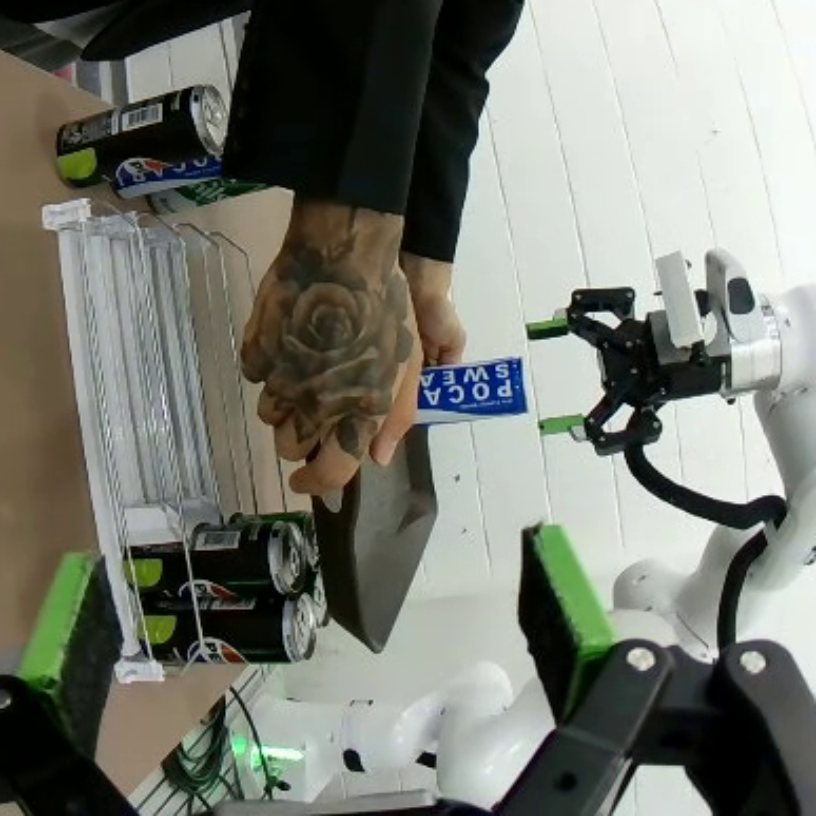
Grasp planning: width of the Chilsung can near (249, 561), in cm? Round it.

5

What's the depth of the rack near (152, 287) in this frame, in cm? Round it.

70

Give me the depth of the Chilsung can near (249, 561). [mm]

531

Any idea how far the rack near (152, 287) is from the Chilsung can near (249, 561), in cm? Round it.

29

